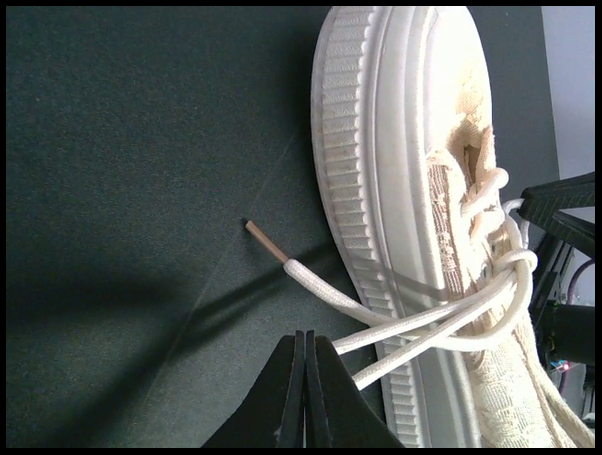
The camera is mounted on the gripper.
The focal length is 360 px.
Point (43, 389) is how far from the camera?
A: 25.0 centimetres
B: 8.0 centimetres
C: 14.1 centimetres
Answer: B
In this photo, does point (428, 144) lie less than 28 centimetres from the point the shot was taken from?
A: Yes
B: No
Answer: A
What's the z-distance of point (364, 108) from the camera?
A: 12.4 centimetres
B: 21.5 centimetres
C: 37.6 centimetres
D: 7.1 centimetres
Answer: A
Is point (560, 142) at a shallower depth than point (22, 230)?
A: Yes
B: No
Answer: B
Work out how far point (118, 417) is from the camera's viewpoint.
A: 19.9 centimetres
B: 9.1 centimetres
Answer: B
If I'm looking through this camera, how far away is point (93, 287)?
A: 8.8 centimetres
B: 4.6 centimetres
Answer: A
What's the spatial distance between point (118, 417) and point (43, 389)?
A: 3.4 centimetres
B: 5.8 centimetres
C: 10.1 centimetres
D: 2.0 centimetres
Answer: D
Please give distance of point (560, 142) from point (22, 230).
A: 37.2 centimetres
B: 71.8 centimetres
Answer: B
